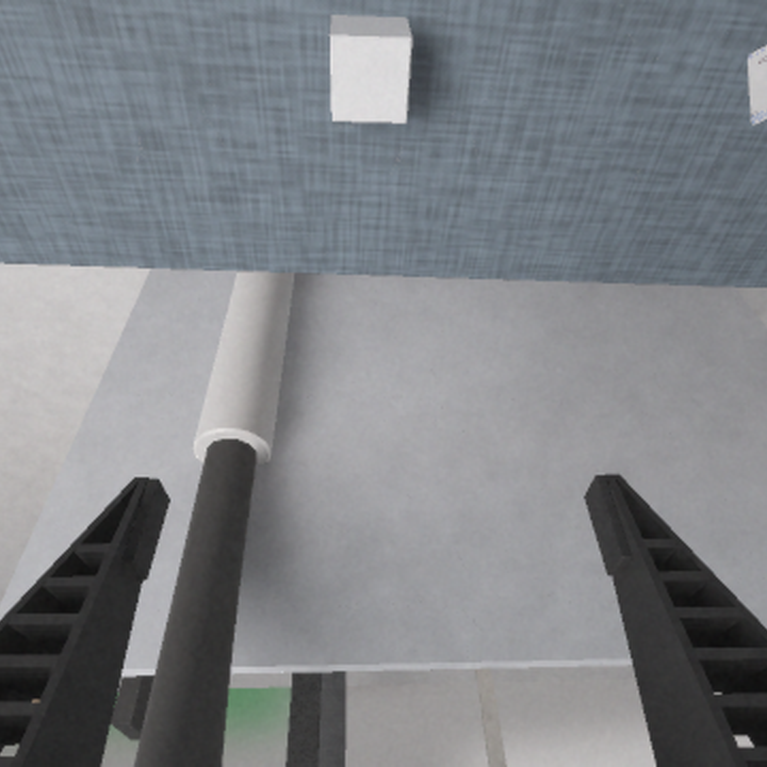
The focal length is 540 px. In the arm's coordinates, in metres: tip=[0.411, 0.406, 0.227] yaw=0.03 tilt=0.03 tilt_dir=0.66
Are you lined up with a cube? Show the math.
Cube: at (369, 69)
Where the gripper would land: (362, 67)
Error right in the picture ≈ 0.004 m
Error up in the picture ≈ -0.001 m
Picture right, in the arm's axes = (cos(yaw), sin(yaw)) = (cos(0.03), sin(0.03)) = (1.000, 0.030)
Picture up, in the arm's axes = (-sin(yaw), cos(yaw)) = (-0.030, 1.000)
Move = error right · picture right + error up · picture up = 0.004 · (1.000, 0.030) + (-0.001) · (-0.030, 1.000) = (0.004, -0.001) m
New position = tip + move = (0.411, 0.406) + (0.004, -0.001) = (0.415, 0.405) m
Length of the move = √(0.004² + (-0.001)²) = 0.004 m
Lined up (within 0.02 m)? 0.004 < 0.02, so yes
